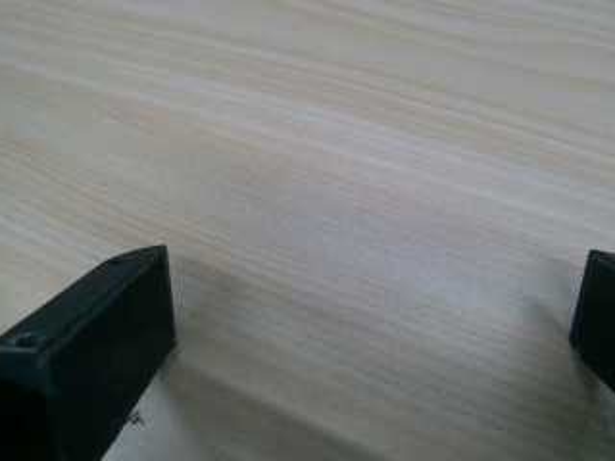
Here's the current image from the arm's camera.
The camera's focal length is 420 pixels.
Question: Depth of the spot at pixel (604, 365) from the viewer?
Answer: about 76 mm

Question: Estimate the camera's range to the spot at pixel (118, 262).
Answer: about 75 mm

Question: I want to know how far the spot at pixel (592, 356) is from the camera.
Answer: about 85 mm

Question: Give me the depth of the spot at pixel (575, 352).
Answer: about 98 mm

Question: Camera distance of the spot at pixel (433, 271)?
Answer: about 108 mm

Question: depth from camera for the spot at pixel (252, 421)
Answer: about 94 mm

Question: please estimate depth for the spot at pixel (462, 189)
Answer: about 119 mm

